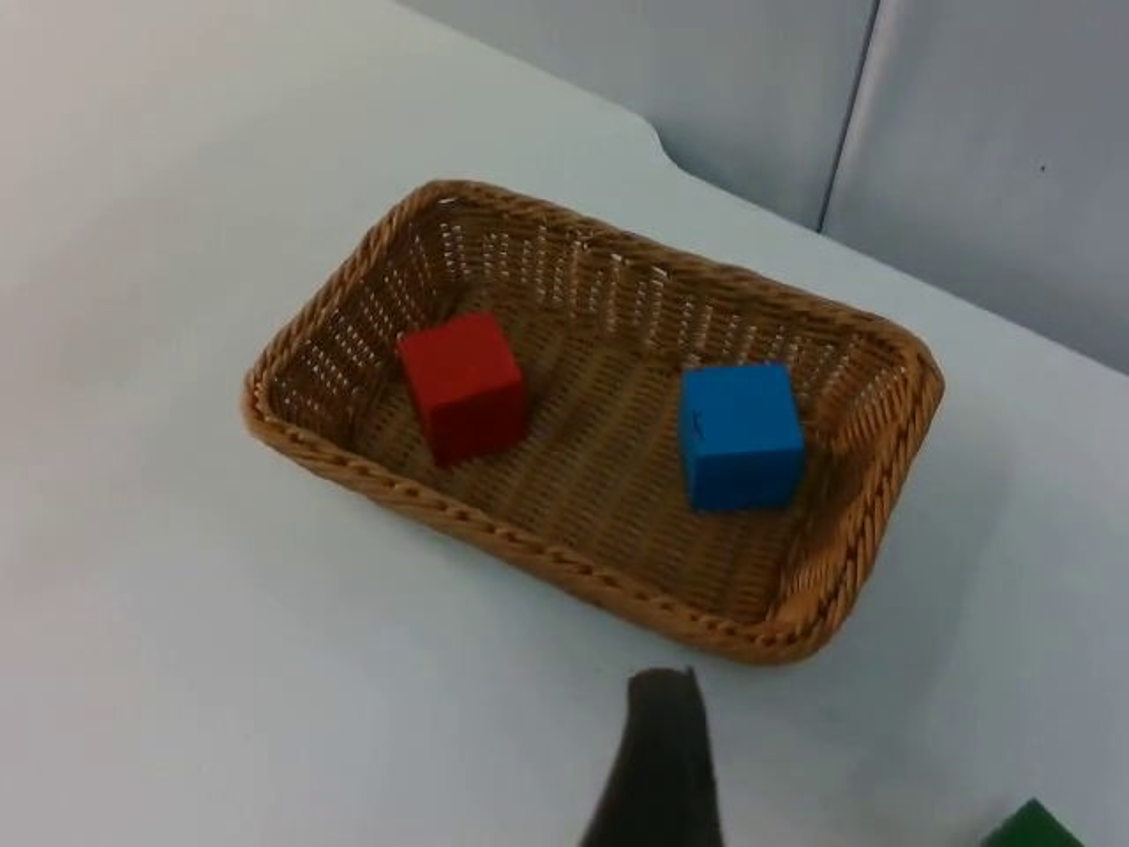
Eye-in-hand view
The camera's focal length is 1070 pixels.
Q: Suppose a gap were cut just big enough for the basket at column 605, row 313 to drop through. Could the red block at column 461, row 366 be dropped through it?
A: yes
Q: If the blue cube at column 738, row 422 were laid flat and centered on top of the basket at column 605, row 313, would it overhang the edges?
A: no
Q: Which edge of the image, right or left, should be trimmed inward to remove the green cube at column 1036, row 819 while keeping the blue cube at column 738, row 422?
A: right
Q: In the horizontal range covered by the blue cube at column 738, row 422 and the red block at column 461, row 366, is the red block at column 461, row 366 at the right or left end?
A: left
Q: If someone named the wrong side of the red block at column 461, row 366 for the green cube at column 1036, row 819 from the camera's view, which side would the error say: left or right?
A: left
